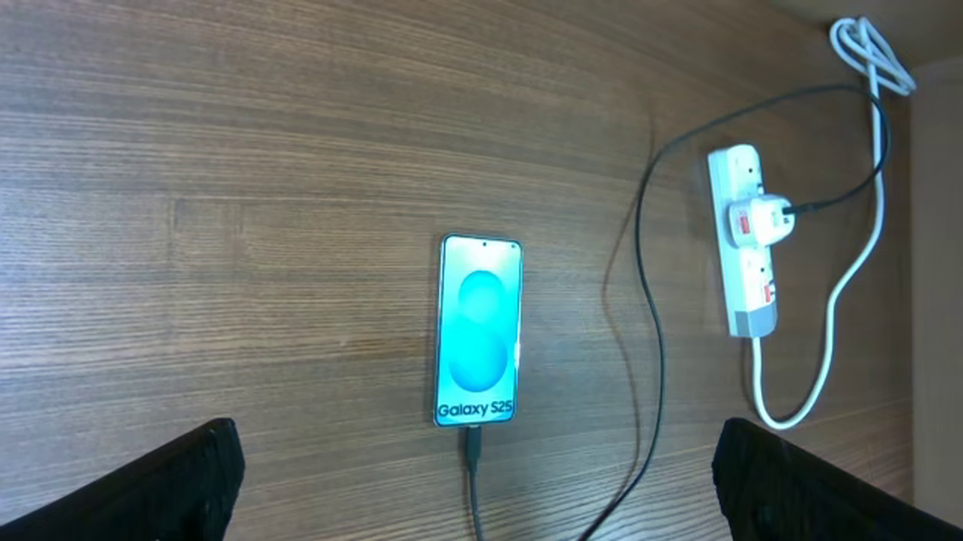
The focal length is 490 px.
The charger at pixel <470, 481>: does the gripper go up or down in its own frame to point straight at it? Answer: down
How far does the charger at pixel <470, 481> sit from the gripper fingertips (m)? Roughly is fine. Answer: 0.32 metres
